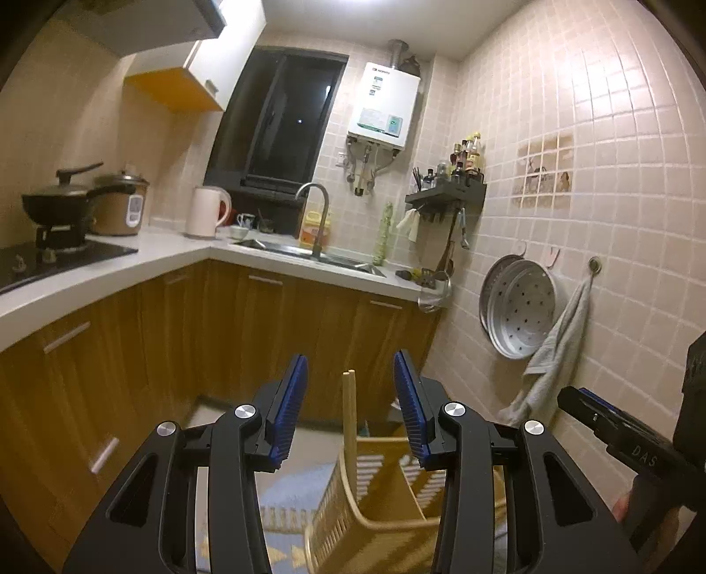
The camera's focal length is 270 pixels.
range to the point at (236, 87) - 1350 mm
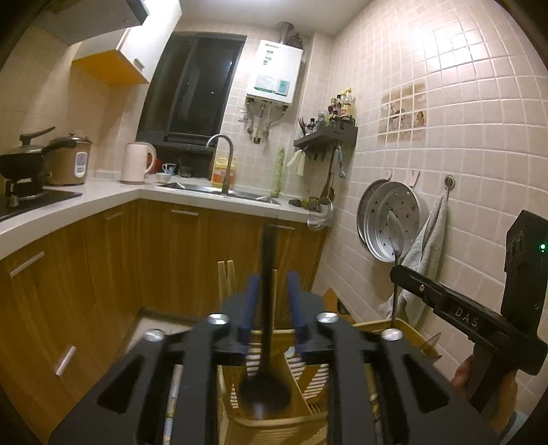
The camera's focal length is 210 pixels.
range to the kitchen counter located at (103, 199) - 583 mm
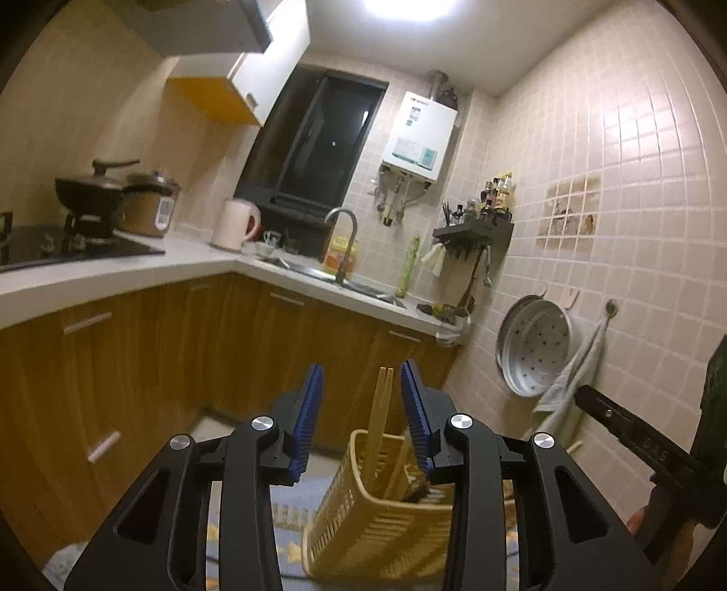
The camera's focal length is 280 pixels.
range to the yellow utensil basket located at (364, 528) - 136 mm
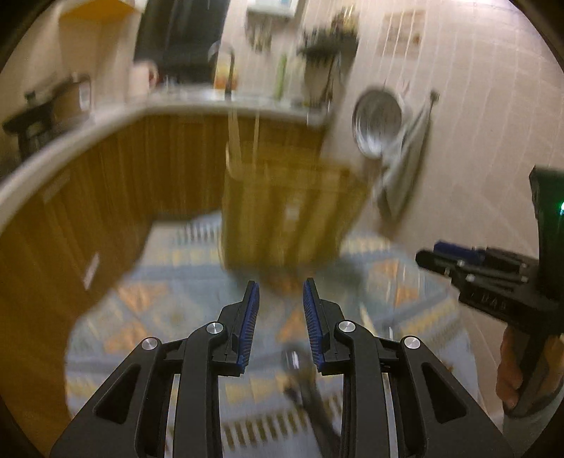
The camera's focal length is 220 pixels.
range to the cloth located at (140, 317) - 201 mm
